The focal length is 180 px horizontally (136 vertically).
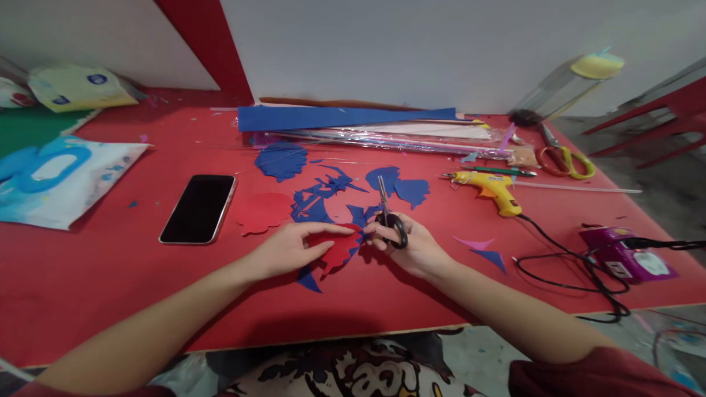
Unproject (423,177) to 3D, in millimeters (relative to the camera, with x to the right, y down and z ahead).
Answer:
(135, -54, 364)

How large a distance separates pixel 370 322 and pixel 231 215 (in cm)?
27.7

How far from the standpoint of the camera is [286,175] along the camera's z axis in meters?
0.326

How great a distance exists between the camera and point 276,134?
0.361 metres

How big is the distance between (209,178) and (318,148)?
0.209m

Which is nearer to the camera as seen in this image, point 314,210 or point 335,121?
point 314,210

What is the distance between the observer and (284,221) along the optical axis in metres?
0.275

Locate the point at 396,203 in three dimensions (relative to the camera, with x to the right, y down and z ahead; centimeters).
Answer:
(7.5, 1.2, 32.4)

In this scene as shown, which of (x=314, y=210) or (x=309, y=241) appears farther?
(x=314, y=210)

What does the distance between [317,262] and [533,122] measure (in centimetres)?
67.9

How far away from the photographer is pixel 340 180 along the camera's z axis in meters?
0.330

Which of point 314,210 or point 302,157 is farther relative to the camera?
point 302,157

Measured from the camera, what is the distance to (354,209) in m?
0.302

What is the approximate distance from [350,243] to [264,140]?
0.320 m

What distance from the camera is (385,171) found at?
1.149ft

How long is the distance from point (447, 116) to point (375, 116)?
19.3 centimetres

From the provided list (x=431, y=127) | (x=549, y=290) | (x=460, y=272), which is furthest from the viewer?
(x=431, y=127)

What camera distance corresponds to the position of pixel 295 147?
35.6cm

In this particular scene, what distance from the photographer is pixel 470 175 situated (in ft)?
1.158

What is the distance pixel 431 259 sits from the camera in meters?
0.203

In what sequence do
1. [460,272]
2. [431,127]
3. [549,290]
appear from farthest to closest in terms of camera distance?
[431,127]
[549,290]
[460,272]

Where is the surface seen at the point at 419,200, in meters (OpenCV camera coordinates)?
(0.116, 0.006, 0.333)

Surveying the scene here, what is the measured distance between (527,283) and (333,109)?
1.689 ft
